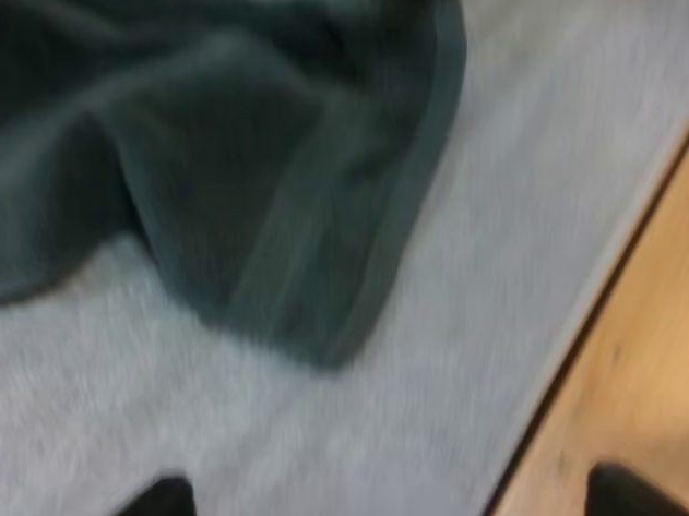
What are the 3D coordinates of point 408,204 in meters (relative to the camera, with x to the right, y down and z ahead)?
(0.033, -0.028, 0.344)

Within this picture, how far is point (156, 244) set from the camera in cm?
31.5

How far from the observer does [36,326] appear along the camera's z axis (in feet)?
0.98

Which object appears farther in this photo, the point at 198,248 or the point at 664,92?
the point at 664,92

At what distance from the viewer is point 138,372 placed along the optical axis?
296mm

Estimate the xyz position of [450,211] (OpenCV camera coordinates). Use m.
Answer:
(0.055, -0.025, 0.348)

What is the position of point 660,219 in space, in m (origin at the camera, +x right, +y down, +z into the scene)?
(0.170, -0.021, 0.359)

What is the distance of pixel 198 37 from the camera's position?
1.195ft

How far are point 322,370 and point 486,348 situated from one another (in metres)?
0.08

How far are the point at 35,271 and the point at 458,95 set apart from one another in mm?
235

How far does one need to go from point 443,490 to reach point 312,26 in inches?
10.07

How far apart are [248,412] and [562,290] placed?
0.546 ft

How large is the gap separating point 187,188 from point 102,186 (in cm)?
3.9

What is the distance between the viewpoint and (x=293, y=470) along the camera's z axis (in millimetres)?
287

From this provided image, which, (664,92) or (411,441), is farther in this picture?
(664,92)

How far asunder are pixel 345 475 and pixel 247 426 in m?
0.05

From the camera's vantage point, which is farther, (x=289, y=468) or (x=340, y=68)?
(x=340, y=68)

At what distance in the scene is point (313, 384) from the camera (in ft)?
0.99

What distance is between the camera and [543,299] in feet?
1.09

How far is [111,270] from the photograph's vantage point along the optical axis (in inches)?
12.36

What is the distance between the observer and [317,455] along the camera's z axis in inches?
11.44
